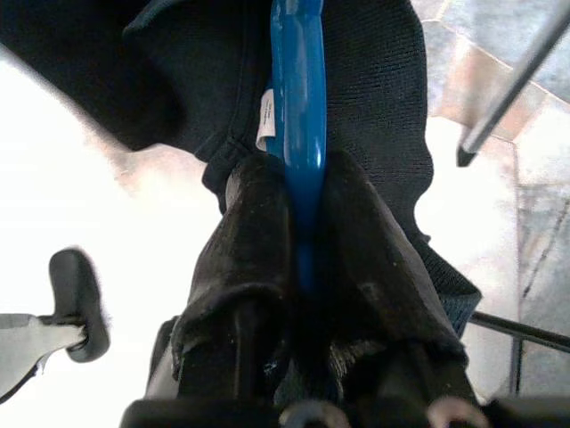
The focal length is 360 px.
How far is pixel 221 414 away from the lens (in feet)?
0.202

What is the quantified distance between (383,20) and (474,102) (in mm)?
628

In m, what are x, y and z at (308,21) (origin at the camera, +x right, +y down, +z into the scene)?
(0.004, -0.037, 0.071)

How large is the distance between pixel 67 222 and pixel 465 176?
701mm

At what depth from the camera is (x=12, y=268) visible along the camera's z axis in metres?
0.597

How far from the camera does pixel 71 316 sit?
575 millimetres

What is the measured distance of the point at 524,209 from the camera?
674 mm

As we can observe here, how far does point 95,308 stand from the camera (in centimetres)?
59.9

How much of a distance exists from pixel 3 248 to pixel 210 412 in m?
0.703

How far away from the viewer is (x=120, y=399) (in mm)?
619

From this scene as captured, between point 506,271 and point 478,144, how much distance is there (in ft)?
0.816

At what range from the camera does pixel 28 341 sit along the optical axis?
1.422ft

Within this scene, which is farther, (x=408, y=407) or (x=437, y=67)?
(x=437, y=67)

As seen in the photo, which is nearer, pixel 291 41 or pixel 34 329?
pixel 291 41

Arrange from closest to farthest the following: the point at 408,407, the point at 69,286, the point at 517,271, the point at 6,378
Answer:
the point at 408,407, the point at 6,378, the point at 69,286, the point at 517,271

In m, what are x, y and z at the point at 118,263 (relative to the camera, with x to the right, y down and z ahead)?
(-0.282, 0.091, 0.605)

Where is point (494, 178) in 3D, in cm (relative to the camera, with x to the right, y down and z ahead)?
(38.6, -5.6, 66.4)

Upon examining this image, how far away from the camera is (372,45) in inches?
4.34

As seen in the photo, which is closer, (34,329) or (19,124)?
(34,329)

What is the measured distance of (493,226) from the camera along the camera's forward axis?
673 millimetres

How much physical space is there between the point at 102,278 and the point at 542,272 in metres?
0.801

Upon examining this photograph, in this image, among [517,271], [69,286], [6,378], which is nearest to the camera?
[6,378]

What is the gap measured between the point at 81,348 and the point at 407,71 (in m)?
0.658
